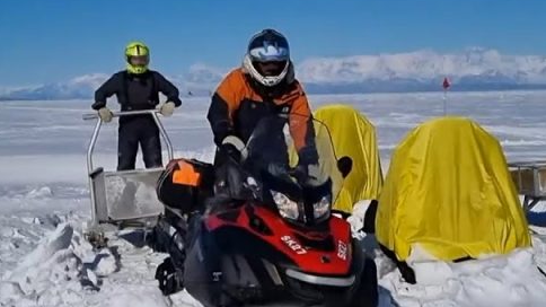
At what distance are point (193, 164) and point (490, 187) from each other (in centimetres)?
243

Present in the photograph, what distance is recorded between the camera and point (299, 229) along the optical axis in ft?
15.6

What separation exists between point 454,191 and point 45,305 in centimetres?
329

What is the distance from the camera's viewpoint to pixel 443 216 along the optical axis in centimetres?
658

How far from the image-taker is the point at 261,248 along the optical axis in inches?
184

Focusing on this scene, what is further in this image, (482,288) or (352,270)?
(482,288)

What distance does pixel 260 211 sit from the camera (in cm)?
486

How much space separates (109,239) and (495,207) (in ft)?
12.8

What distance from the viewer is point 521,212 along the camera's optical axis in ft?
22.2

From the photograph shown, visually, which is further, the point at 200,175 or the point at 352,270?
the point at 200,175

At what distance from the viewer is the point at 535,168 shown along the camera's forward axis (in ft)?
28.3

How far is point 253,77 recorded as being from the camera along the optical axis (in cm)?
656

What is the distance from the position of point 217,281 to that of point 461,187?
106 inches

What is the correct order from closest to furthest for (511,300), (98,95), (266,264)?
1. (266,264)
2. (511,300)
3. (98,95)

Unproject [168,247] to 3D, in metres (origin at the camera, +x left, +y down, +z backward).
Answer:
(0.82, 0.74, -6.35)

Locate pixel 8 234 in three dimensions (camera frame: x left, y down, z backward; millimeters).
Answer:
(2890, 883, -8714)

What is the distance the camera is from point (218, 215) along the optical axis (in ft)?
16.5

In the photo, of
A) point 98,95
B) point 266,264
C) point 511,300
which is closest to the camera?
point 266,264

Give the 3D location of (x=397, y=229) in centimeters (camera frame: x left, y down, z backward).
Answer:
(-101, 62, -671)

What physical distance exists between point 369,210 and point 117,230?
8.47 feet

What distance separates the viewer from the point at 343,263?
4650 millimetres

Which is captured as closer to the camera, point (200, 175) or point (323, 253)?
point (323, 253)

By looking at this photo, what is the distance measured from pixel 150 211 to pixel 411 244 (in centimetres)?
264
